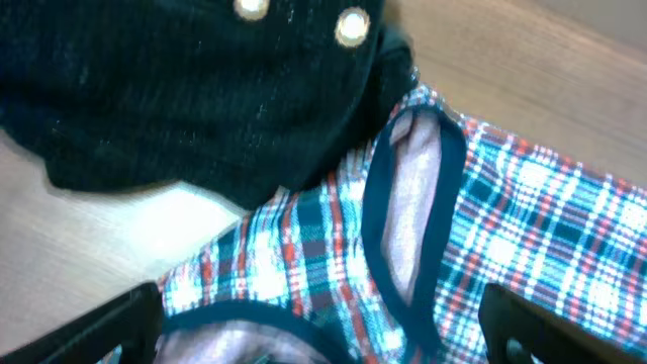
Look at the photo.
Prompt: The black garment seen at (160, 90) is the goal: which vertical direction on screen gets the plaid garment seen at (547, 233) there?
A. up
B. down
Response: A

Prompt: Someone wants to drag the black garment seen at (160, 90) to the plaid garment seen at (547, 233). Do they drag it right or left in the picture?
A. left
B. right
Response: B

